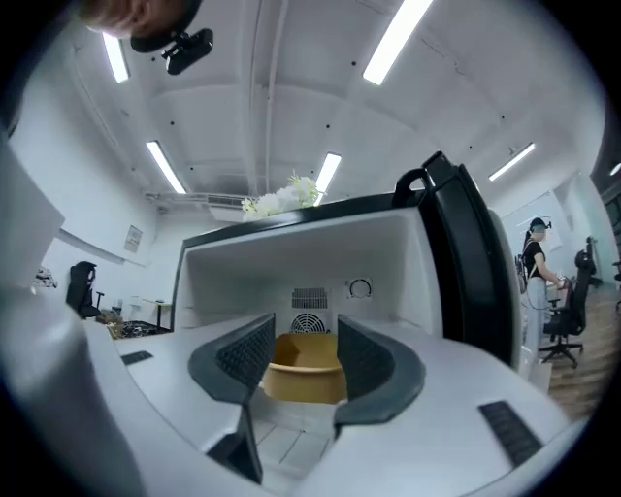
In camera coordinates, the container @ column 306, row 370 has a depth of 0.4 ft.
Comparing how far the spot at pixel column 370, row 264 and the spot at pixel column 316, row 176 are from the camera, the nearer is the spot at pixel column 370, row 264.
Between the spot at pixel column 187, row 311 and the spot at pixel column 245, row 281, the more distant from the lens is the spot at pixel column 245, row 281.
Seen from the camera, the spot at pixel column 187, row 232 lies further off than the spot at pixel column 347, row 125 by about 3.6 ft.
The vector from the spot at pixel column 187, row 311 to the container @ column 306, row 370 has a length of 0.8 ft.
